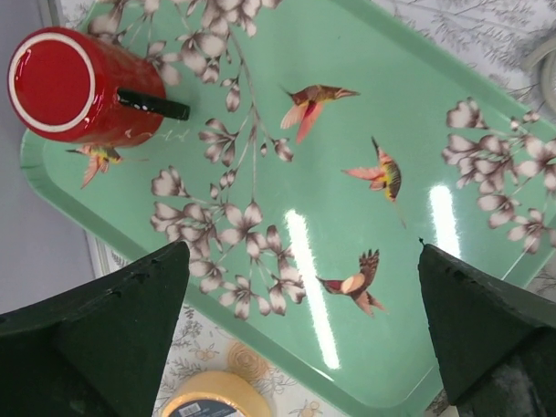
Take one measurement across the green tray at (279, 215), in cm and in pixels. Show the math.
True span ≈ 31.1 cm
Edge pixels: (198, 308), (399, 22)
Apparent span = √((399 - 198)² + (308 - 22)²) = 350 px
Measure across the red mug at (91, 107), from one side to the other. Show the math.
True span ≈ 8.0 cm
Edge pixels: (79, 143), (115, 45)
Apparent span = √((115 - 79)² + (143 - 45)²) = 104 px
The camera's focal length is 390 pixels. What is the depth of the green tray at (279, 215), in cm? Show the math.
Distance from the camera = focal length · true span / apparent span = 390 · 31.1 / 350 = 34.7 cm
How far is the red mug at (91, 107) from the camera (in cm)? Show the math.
Distance from the camera = focal length · true span / apparent span = 390 · 8.0 / 104 = 30.0 cm
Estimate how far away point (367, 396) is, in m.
0.37
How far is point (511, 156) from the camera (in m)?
0.33
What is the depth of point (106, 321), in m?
0.09
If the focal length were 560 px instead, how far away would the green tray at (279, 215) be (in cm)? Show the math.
Distance from the camera = focal length · true span / apparent span = 560 · 31.1 / 350 = 49.8 cm
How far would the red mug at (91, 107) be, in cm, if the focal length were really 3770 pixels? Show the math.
Distance from the camera = focal length · true span / apparent span = 3770 · 8.0 / 104 = 290.0 cm
